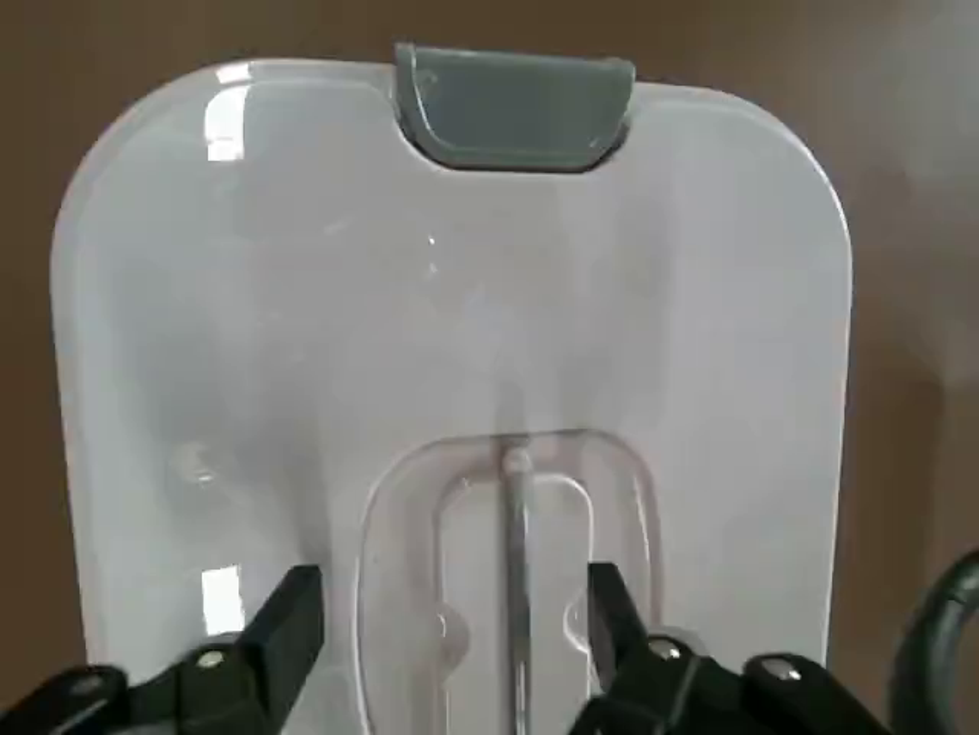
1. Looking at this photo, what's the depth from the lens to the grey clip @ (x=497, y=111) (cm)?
around 15.6 centimeters
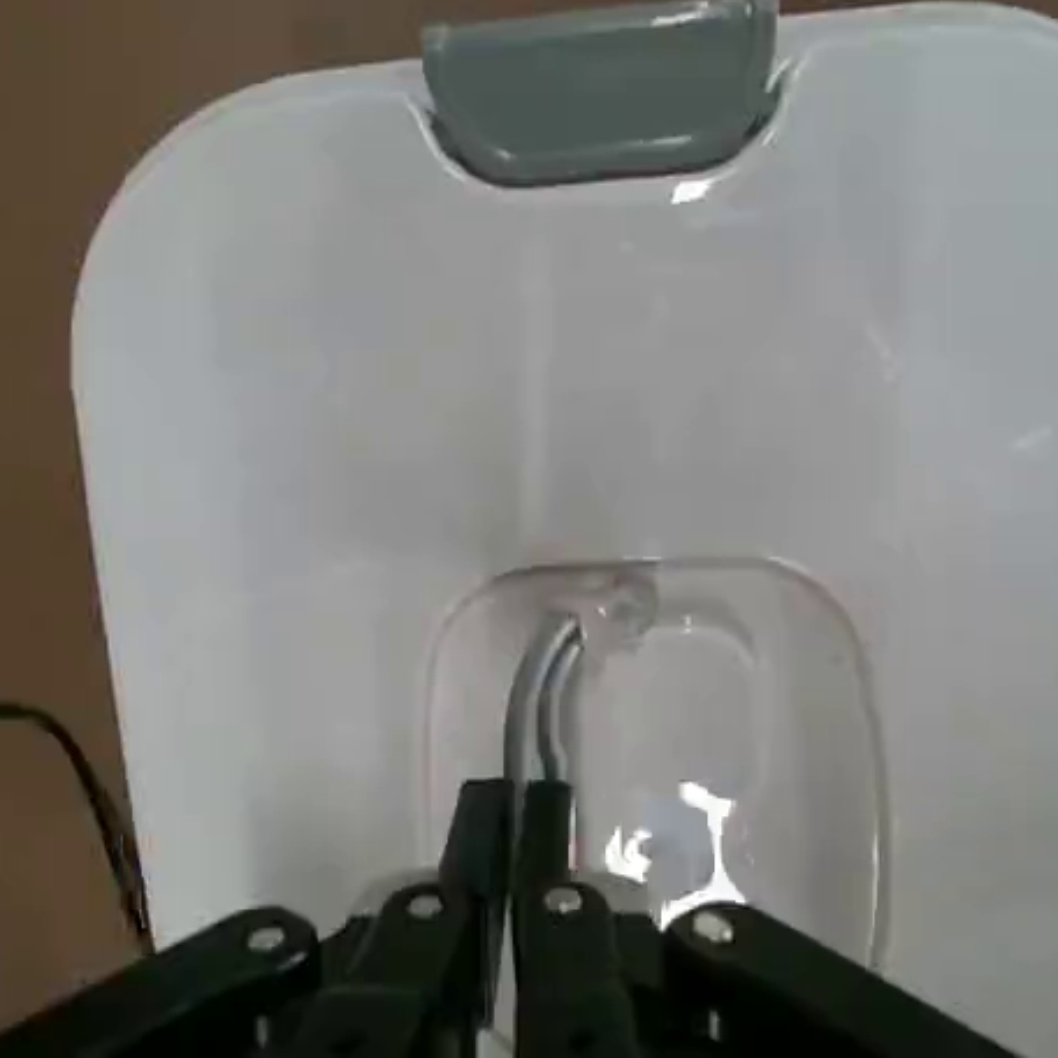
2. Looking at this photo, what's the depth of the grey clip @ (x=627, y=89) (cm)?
around 15.2 centimeters
